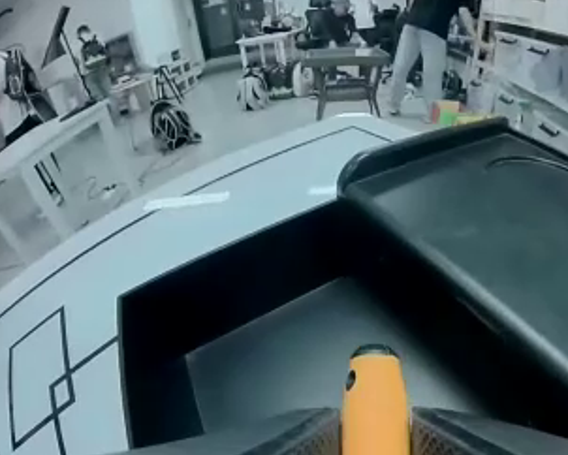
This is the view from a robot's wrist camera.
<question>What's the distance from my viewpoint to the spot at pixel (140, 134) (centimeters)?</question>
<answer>361.9 cm.</answer>
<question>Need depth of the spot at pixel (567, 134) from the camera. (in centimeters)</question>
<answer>Maybe 107.8 cm.</answer>
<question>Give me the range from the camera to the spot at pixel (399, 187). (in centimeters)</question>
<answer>Maybe 13.9 cm.</answer>
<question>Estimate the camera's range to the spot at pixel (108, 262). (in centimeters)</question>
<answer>Depth: 27.3 cm.</answer>
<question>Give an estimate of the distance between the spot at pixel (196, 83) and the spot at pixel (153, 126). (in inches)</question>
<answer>That's roughly 130.9 in.</answer>
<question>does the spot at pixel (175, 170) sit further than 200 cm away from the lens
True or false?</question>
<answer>true</answer>
